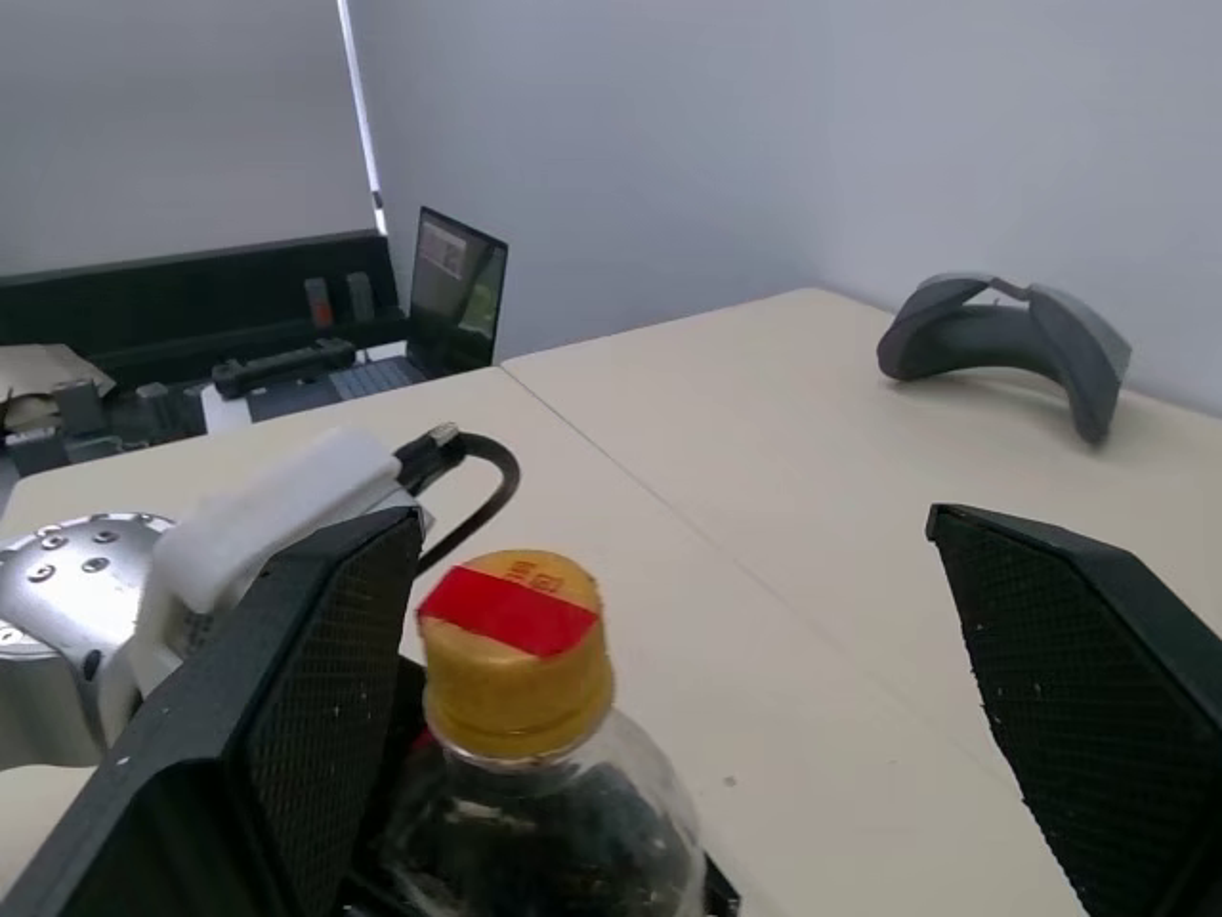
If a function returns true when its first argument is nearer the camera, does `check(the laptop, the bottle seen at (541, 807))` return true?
No
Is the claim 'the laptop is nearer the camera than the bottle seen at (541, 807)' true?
No
